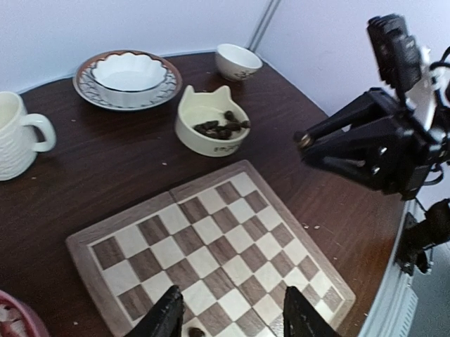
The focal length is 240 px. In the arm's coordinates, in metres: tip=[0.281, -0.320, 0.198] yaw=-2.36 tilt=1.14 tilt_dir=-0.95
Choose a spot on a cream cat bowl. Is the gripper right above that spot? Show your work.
Cream cat bowl: pixel (199, 108)
Going straight down, the gripper lands at: (176, 320)
Offset right in the picture ≈ -0.013 m (measured parallel to the ground, though from here the point appears right of the landing spot)
Offset up in the picture ≈ 0.355 m
Picture right, in the arm's axes = (cos(yaw), sin(yaw)) = (cos(-2.36), sin(-2.36)) = (-0.710, -0.704)
Picture up, in the arm's axes = (-sin(yaw), cos(yaw)) = (0.704, -0.710)
Move = offset right × picture right + offset up × picture up = -0.013 × (-0.710, -0.704) + 0.355 × (0.704, -0.710) = (0.259, -0.243) m
New position = tip + move = (0.281, -0.320) + (0.259, -0.243) = (0.540, -0.563) m
Distance to move = √(0.259² + (-0.243)²) = 0.355 m
Lined up (within 0.02 m)? 0.355 ≥ 0.02, so no
